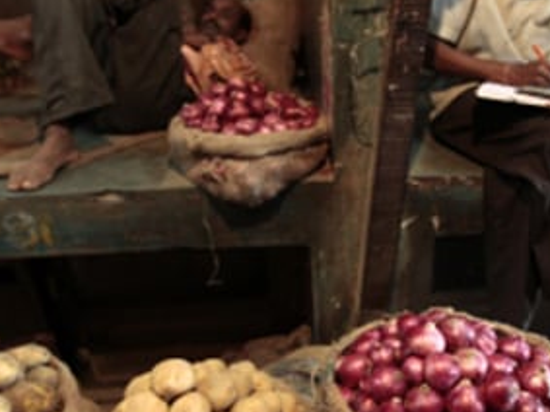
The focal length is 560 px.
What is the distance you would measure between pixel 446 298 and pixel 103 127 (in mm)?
1853

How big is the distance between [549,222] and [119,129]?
1.93 m

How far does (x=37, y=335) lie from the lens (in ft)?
10.4

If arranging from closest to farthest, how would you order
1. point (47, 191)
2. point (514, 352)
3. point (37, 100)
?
1. point (514, 352)
2. point (47, 191)
3. point (37, 100)

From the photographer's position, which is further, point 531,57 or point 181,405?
point 531,57

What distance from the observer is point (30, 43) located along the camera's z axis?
2.67m

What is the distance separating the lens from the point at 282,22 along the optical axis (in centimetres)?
299

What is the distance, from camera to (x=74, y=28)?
243 centimetres

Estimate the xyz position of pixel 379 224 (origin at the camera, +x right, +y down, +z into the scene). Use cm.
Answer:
(41, 7, 207)

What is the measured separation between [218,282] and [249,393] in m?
1.33

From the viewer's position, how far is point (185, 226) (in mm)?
2181

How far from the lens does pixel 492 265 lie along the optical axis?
2.10 metres

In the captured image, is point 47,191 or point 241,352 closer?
point 47,191

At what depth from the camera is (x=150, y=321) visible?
10.3ft

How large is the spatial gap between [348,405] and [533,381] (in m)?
0.49

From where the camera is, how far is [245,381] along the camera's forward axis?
1.75m

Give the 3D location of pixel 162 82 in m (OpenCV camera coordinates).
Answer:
(-0.49, -0.56, 2.65)

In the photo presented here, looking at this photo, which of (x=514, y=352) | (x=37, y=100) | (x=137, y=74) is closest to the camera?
(x=514, y=352)

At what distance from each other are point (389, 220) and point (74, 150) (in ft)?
4.35

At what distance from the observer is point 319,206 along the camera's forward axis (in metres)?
2.11

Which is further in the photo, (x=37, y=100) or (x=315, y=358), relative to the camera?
(x=37, y=100)

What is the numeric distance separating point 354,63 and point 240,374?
1059mm

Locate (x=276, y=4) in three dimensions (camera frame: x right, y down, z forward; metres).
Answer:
(0.03, -1.07, 3.00)
